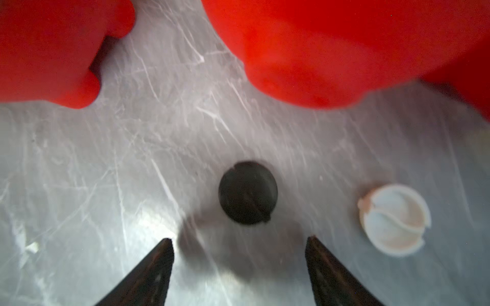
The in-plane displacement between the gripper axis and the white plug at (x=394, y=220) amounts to 85 millimetres to the right and 13 millimetres up.
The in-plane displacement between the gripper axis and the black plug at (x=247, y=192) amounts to 4 millimetres to the right and 24 millimetres up.
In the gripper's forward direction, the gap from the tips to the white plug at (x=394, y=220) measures 7 millimetres.
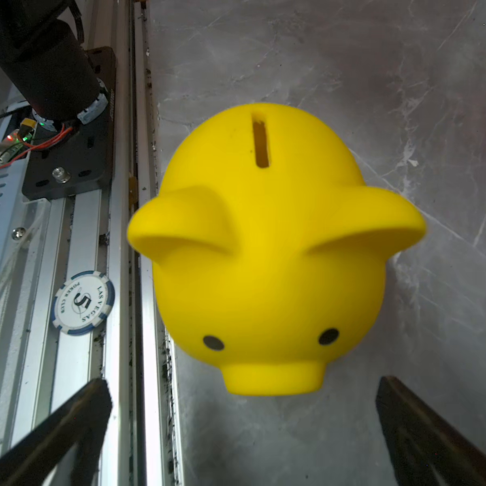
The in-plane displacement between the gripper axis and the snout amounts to 9 millimetres to the right and 10 millimetres up.
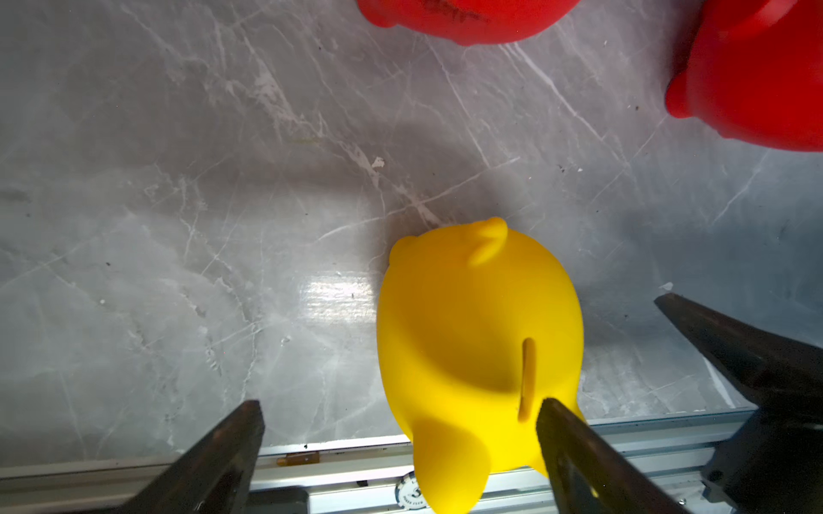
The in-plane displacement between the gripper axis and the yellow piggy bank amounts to 27 millimetres to the right and 12 millimetres up.
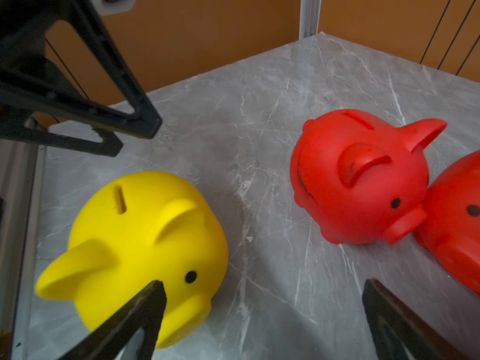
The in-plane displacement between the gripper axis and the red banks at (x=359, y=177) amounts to 64 millimetres to the right and 25 millimetres up.
